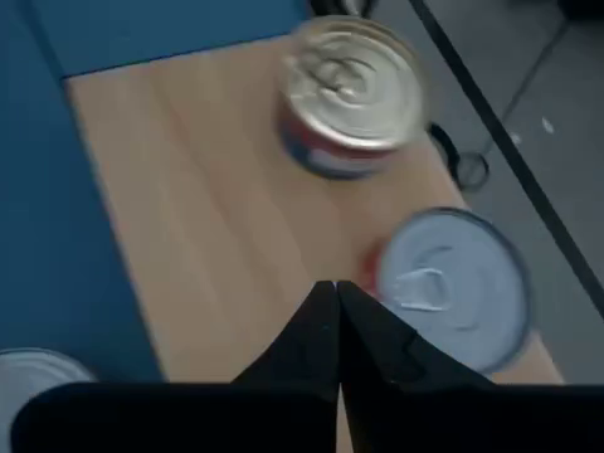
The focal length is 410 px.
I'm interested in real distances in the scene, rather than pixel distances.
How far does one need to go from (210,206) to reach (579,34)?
7.003ft

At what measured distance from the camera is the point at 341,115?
0.214 metres

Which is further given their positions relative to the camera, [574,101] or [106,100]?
[574,101]

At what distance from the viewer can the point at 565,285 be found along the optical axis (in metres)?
1.336

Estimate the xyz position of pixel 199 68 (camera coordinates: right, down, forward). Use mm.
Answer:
(-64, -99, 255)

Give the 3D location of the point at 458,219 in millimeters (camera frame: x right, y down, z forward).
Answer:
(83, -4, 220)

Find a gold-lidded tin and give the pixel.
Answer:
(350, 79)

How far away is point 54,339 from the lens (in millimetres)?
222

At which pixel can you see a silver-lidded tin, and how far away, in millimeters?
[452, 286], 207 millimeters

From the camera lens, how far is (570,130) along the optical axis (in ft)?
5.098

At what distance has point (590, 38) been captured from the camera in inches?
69.50

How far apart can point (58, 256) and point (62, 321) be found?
39mm

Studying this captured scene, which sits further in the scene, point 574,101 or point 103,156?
point 574,101

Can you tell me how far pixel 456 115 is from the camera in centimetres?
151.0

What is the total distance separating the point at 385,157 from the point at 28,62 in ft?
0.830

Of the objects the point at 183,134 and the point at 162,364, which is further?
the point at 183,134

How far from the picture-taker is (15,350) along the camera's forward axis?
0.197 metres

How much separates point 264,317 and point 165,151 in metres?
0.109

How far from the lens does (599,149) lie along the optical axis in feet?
5.075
